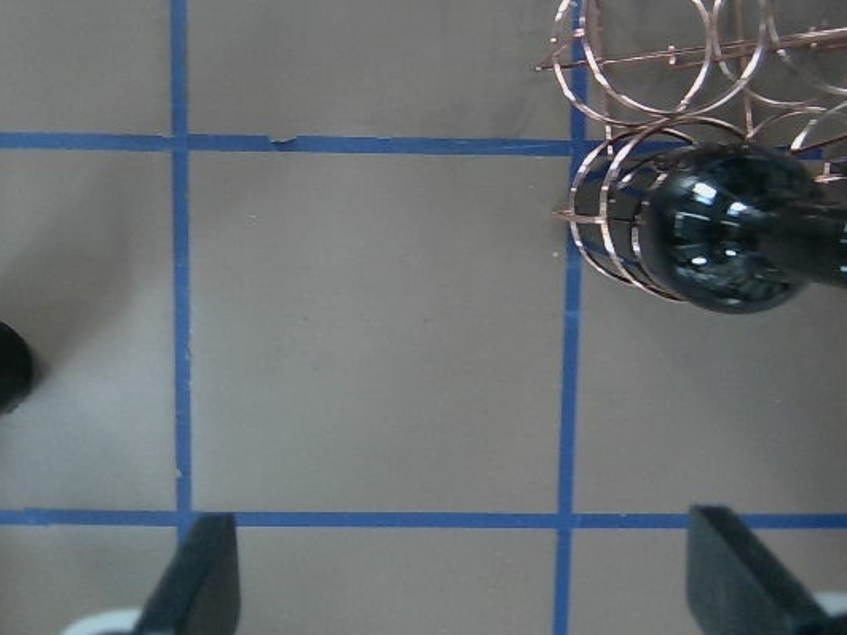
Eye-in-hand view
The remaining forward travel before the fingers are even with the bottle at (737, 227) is 0.127 metres.
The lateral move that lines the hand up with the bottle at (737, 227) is 0.116 metres to the right.
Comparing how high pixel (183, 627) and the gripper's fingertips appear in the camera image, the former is lower.
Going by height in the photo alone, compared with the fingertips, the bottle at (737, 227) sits higher.
